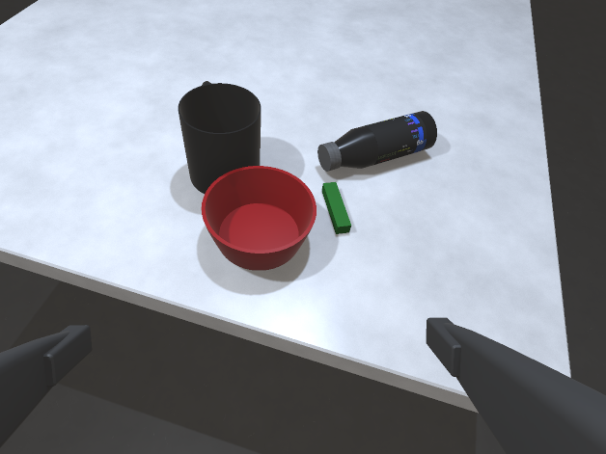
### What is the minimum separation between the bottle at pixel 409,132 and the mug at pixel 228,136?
65 mm.

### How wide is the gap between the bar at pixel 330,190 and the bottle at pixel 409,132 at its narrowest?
14 mm.

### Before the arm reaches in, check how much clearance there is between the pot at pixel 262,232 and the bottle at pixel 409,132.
56 mm.

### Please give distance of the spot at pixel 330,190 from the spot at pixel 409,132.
115 mm.

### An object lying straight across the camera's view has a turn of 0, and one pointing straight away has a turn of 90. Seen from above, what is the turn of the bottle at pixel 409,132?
26°.

